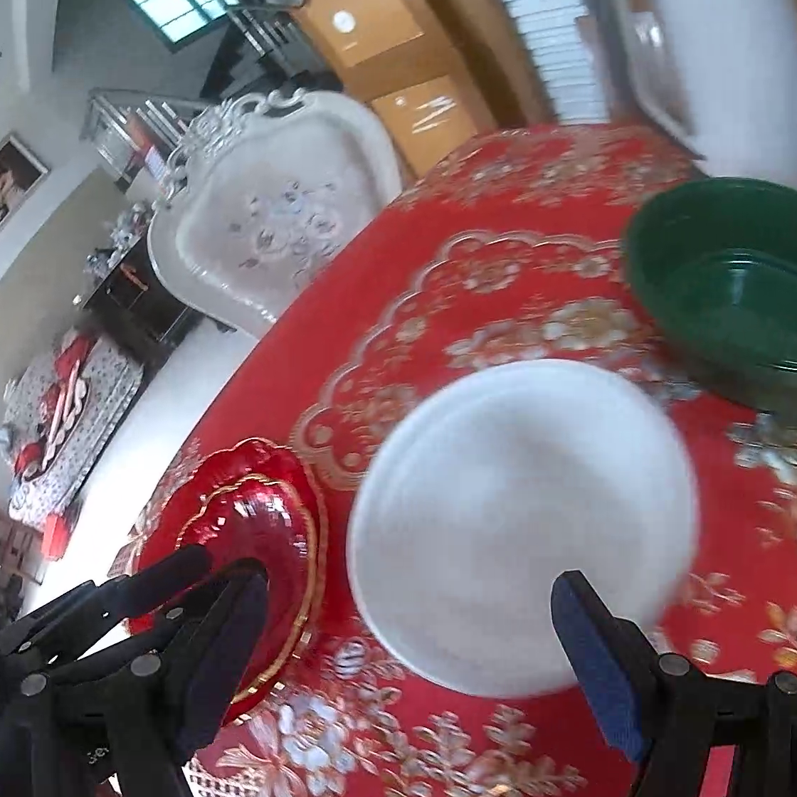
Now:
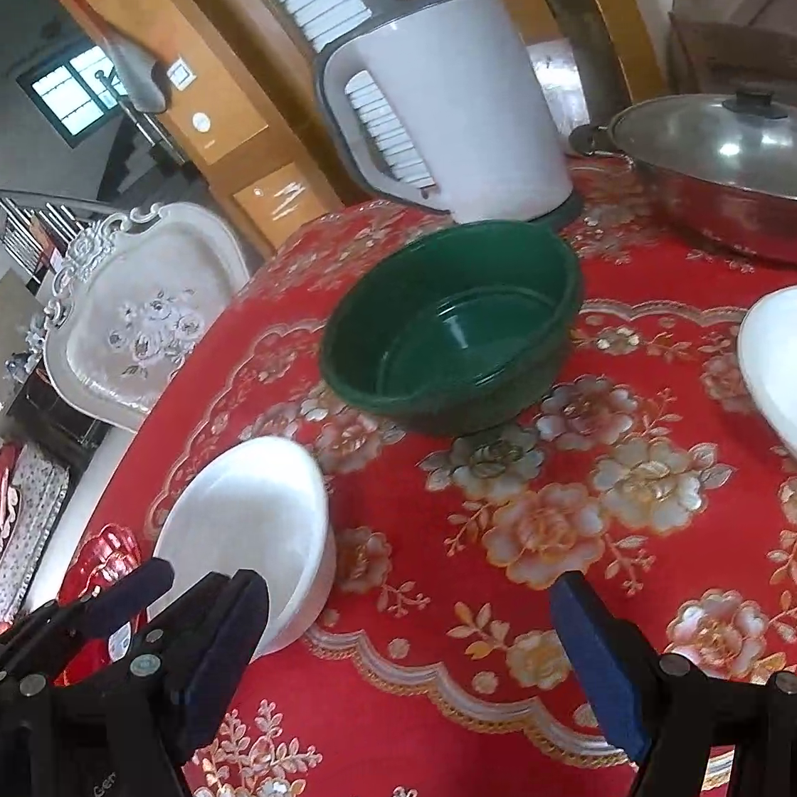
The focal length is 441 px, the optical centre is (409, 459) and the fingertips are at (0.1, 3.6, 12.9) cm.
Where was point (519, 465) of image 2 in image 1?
out of view
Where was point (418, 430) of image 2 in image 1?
[715, 391]
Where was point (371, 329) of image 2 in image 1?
[654, 253]
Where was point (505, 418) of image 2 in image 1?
out of view
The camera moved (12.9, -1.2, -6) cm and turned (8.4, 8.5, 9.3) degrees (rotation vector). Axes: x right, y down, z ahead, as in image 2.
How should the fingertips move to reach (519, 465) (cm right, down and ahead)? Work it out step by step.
Same point in image 1: out of view, so can't triangulate
Depth by eye: about 24.3 cm
Right of the camera = (x - centre x) * depth / focal length = (519 - 409) * 24.3 / 441 = 6.1 cm
Down from the camera = (y - centre y) * depth / focal length = (465 - 459) * 24.3 / 441 = 0.3 cm
Offset = (right, down, depth) - fingertips = (6.1, 0.3, 24.3) - (0.1, 3.6, 12.9) = (6.0, -3.3, 11.4) cm
Between the fingers? no
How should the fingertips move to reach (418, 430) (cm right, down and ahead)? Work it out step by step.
Same point in image 1: (715, 391)
Lens distortion: too large to triangulate
Depth by eye: about 26.7 cm
Right of the camera = (x - centre x) * depth / focal length = (418 - 409) * 26.7 / 441 = 0.5 cm
Down from the camera = (y - centre y) * depth / focal length = (430 - 459) * 26.7 / 441 = -1.8 cm
Offset = (right, down, depth) - fingertips = (0.5, -1.8, 26.7) - (0.1, 3.6, 12.9) = (0.4, -5.4, 13.8) cm
Between the fingers? no
